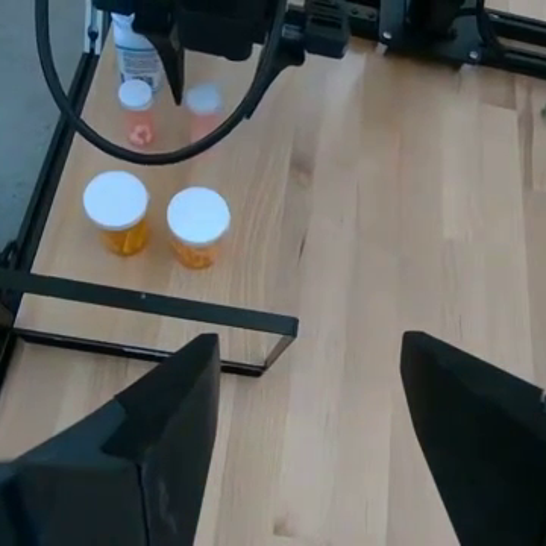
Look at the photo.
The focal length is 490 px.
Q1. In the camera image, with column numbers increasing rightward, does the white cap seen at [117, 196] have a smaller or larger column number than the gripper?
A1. Smaller.

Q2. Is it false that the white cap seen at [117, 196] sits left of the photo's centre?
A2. No.

